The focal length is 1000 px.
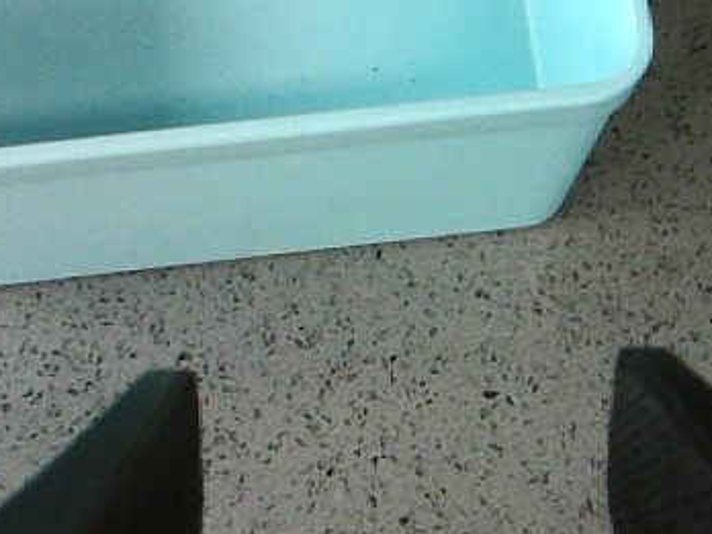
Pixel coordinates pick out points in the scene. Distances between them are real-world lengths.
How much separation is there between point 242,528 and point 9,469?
6.6 centimetres

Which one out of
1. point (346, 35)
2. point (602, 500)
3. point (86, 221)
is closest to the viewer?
point (86, 221)

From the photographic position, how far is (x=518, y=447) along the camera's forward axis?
0.270 m

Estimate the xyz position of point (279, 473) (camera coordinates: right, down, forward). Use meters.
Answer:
(-0.020, 0.054, 0.276)

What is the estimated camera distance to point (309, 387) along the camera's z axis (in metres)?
0.282

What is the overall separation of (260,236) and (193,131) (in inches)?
2.91

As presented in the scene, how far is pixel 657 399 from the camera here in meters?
0.101

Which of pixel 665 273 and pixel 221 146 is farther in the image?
pixel 665 273

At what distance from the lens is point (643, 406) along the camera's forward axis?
0.105 metres

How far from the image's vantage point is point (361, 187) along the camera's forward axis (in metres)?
0.229

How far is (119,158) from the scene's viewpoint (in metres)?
0.198

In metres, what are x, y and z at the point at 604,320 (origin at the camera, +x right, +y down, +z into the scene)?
(0.069, 0.015, 0.277)

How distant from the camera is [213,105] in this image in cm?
30.9

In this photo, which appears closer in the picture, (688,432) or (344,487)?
(688,432)

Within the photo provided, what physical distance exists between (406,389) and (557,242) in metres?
0.060

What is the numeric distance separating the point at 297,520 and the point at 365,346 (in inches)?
1.89

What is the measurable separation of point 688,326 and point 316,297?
0.104 m

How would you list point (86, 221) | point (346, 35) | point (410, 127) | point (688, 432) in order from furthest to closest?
point (346, 35), point (86, 221), point (410, 127), point (688, 432)

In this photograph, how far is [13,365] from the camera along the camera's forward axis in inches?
11.56

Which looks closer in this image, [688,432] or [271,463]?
[688,432]

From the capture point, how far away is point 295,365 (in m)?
0.284

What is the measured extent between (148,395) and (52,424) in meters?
0.192

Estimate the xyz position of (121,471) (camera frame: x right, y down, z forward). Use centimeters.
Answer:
(-2.0, 1.8, 9.3)
